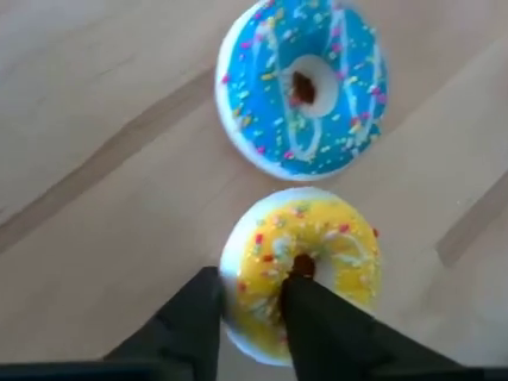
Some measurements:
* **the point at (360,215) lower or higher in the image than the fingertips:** higher
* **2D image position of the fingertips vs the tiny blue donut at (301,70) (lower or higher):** lower
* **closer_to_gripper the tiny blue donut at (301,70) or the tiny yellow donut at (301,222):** tiny yellow donut
